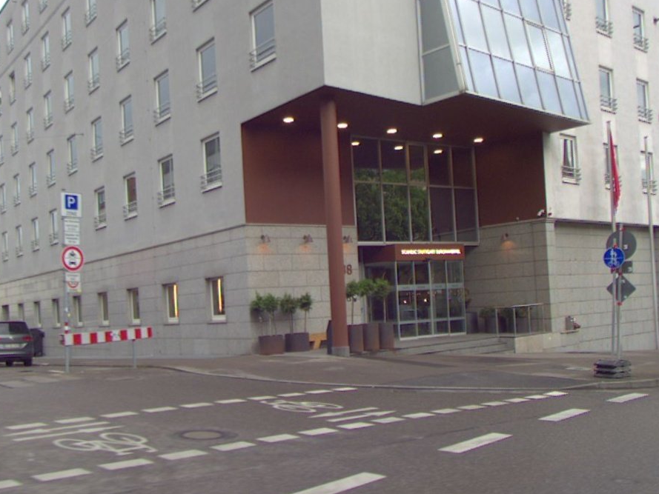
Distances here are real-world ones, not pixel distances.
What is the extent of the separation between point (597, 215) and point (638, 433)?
1983 cm

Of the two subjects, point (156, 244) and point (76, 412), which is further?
point (156, 244)

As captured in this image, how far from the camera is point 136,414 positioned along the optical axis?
9.76 m

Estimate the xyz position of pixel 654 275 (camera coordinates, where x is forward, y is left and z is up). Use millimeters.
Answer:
(32242, -12995, -1187)

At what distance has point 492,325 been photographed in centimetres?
2612

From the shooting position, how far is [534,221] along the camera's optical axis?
2601 cm

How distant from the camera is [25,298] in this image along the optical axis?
3818cm

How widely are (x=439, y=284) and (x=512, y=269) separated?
111 inches

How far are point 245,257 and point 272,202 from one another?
5.94 ft

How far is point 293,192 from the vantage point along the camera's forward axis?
22.2 meters

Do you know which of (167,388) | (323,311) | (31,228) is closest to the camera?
(167,388)

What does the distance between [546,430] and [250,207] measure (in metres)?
13.3

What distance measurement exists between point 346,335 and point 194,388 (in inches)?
259

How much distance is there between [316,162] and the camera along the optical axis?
900 inches

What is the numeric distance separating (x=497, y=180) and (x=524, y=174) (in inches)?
39.3

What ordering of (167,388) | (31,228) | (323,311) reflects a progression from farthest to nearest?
1. (31,228)
2. (323,311)
3. (167,388)

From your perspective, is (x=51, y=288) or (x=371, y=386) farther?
(x=51, y=288)

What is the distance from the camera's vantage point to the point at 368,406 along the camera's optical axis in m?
10.9

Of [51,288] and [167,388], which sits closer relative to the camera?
[167,388]

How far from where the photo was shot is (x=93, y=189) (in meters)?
30.3

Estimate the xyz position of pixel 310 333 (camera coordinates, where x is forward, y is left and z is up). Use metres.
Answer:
(21.49, 0.57, -2.43)

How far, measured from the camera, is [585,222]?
93.2 ft

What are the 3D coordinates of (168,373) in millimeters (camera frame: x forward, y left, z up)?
(15254, 3424, -2588)
